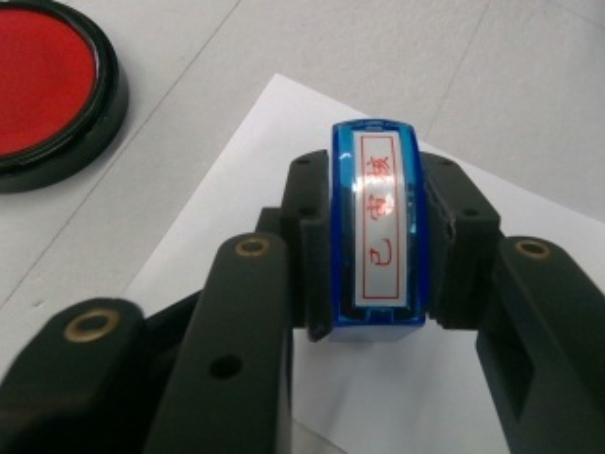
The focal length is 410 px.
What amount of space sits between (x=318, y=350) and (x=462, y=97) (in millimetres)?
110

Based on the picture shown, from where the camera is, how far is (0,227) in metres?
0.131

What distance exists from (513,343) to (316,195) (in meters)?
0.049

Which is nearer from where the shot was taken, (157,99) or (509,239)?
(509,239)

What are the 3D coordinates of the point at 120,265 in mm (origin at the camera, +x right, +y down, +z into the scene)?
(-55, 12, 128)

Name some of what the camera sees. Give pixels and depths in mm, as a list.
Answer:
- blue stamp (377, 227): 92 mm

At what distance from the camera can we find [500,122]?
0.152 meters

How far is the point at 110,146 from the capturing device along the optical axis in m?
0.142

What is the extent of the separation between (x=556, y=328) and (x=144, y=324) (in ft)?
0.200

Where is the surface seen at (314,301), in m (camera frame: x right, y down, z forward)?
(0.003, 0.016, 0.090)

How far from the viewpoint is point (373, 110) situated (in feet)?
0.496

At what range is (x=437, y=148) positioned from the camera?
0.147m

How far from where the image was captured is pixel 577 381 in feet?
0.156

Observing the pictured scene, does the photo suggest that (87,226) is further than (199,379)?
Yes

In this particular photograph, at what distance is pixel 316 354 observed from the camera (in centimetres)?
12.2

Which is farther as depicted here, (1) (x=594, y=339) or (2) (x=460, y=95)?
(2) (x=460, y=95)

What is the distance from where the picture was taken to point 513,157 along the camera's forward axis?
0.483ft

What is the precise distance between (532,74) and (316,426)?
158mm
